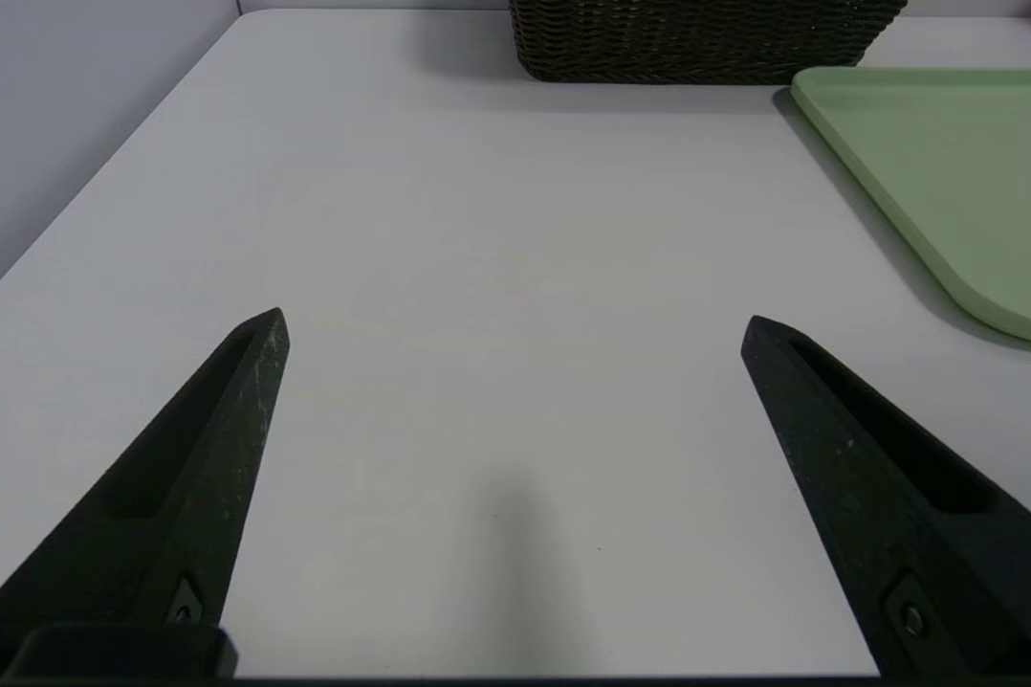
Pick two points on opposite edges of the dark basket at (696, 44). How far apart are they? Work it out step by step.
Real size: about 24.0 cm
Opposite edges: (515, 43), (871, 43)
Apparent size = 871 - 515 = 356 px
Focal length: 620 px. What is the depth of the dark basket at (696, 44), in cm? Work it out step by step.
Distance = focal length * real size / apparent size = 620 * 24.0 / 356 = 41.8 cm
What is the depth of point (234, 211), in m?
0.319
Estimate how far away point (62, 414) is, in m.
0.223
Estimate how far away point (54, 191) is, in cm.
32.9
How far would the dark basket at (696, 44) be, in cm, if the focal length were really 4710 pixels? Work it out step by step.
Distance = focal length * real size / apparent size = 4710 * 24.0 / 356 = 317.5 cm
